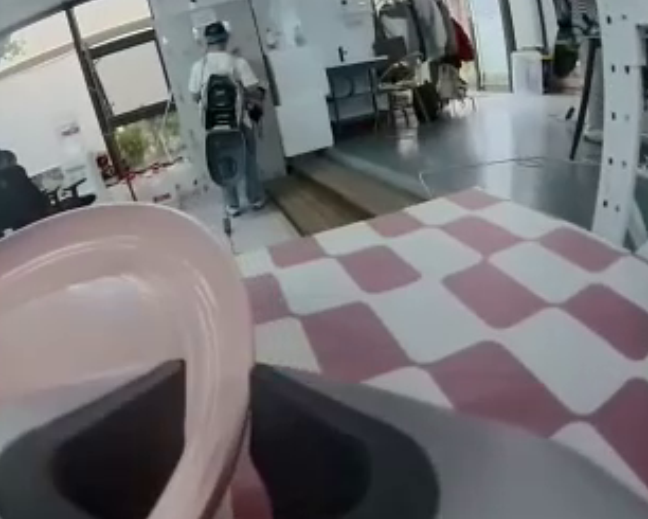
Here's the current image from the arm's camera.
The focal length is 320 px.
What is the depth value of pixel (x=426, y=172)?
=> about 206.8 cm
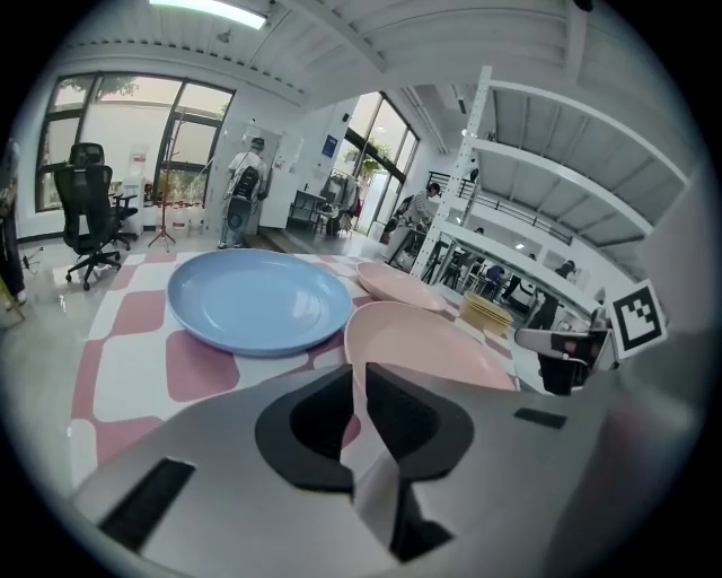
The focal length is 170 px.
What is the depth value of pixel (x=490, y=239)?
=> about 56.2 cm
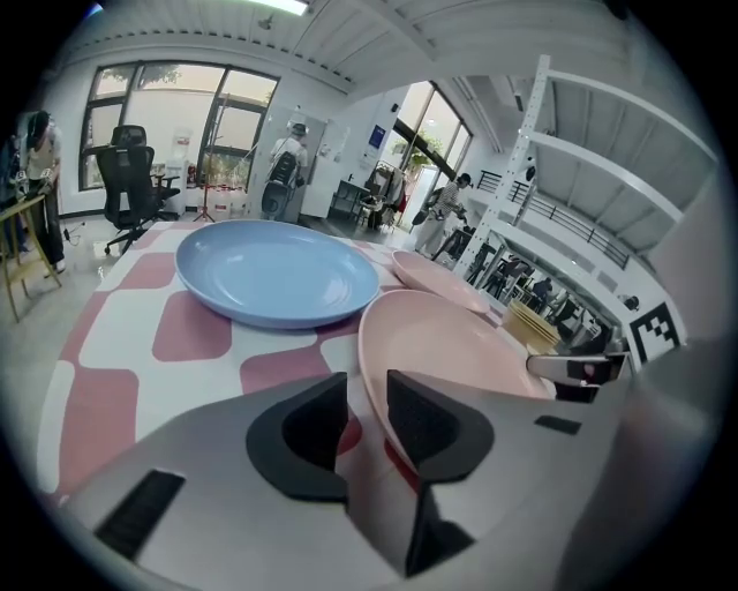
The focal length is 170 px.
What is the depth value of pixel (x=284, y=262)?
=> about 24.2 cm
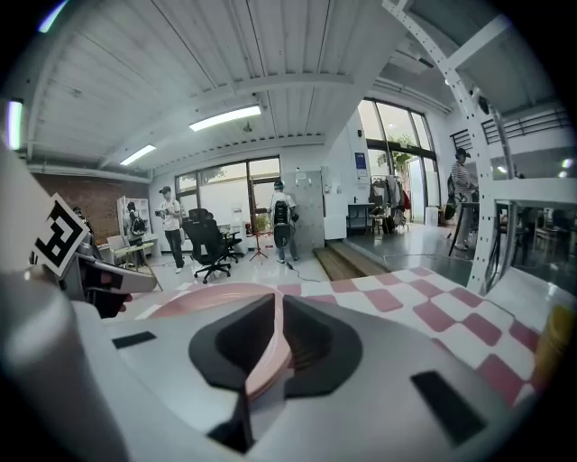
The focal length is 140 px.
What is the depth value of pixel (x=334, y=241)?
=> about 304.1 cm
